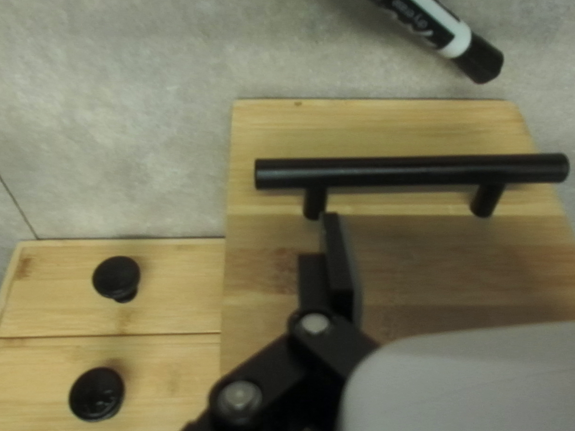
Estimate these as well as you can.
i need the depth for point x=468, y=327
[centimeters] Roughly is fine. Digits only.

19

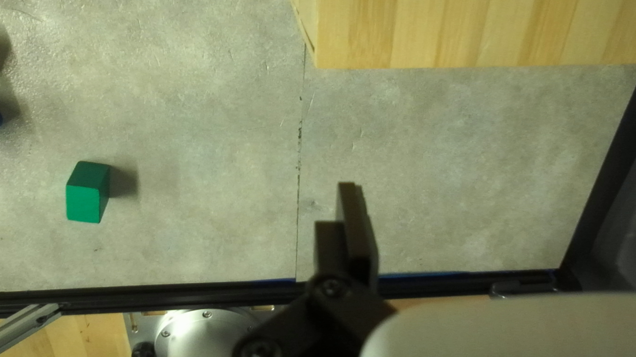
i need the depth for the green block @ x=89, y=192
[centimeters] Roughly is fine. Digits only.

39

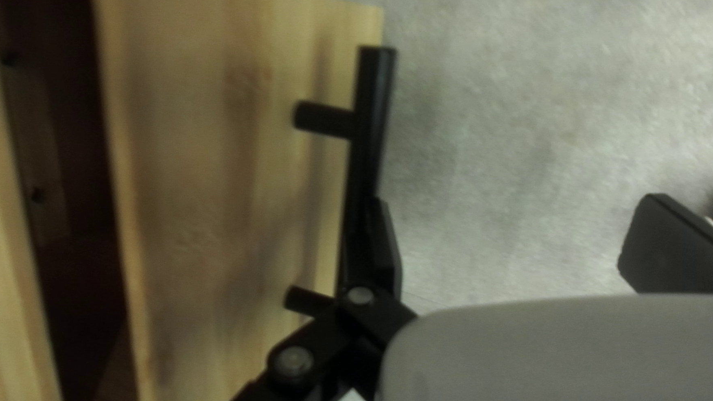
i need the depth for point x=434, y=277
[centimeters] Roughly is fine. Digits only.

25

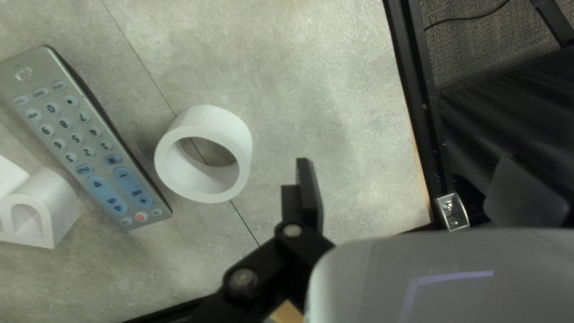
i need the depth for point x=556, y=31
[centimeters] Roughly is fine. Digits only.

102

